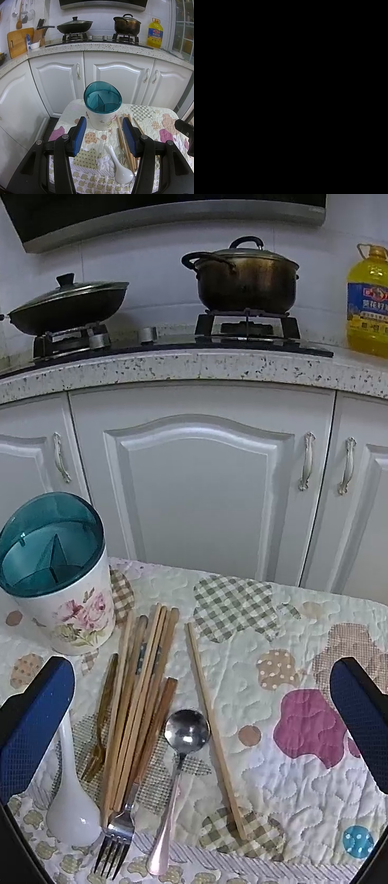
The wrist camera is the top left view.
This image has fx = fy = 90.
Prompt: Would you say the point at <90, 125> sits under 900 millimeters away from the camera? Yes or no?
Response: Yes

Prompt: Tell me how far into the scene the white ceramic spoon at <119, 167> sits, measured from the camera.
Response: Roughly 213 millimeters.

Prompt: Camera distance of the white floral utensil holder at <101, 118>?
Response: About 264 millimeters from the camera.

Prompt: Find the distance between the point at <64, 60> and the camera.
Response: Roughly 522 millimeters.

